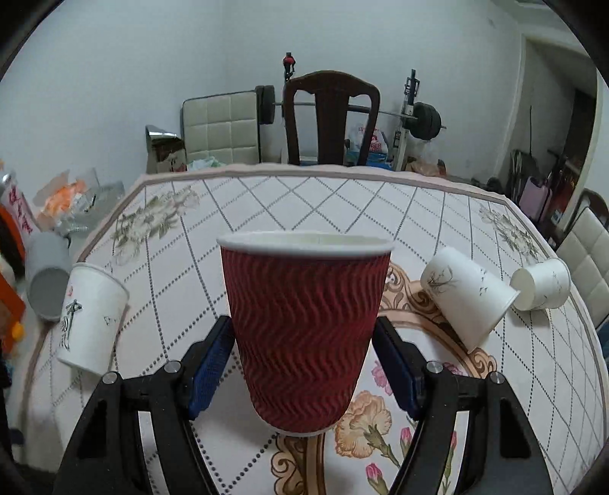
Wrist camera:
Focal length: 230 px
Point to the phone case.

Can't see any phone case.

Tell me how far into the scene the wooden chair at (331, 118) sits, measured from the camera. (in inches) A rough figure will do. Number only.

34

How much is the distance from the spot at pixel (424, 112) to the spot at pixel (243, 174) (inches)? A rough figure will do. Number only.

68

